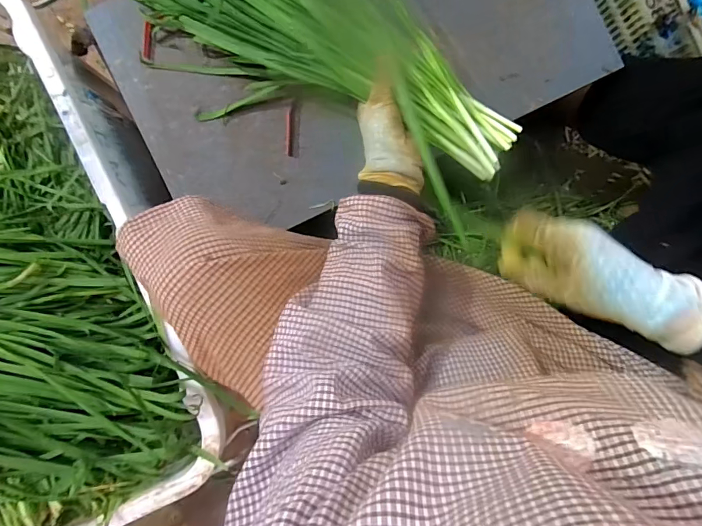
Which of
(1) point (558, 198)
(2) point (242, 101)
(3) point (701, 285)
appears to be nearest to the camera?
(3) point (701, 285)

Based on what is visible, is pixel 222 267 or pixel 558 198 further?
pixel 558 198

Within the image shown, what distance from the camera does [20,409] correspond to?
0.473m

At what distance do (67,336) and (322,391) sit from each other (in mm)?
355

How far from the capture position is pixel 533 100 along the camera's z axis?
0.541m

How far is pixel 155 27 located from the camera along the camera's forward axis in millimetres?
527

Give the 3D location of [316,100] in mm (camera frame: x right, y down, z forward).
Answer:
(-44, -209, 533)

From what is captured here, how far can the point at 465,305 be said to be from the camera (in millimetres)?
500

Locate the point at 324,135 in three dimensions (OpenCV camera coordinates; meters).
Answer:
(-0.034, -0.167, 0.545)

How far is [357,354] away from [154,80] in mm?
438

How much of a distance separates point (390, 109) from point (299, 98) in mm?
161

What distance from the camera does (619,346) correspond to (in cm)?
44.9

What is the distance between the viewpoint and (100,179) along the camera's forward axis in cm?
49.7

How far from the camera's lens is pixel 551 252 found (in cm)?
36.1

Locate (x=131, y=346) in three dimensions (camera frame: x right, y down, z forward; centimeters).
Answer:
(-27.0, 10.2, 52.9)

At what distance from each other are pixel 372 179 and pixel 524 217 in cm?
14.8

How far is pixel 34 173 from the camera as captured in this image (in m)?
0.562

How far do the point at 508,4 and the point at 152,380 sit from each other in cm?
64.1

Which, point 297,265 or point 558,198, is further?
point 558,198

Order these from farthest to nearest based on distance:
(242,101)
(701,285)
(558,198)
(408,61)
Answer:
(558,198) → (242,101) → (408,61) → (701,285)

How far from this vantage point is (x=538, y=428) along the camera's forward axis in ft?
0.910

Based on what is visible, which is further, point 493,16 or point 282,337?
point 493,16
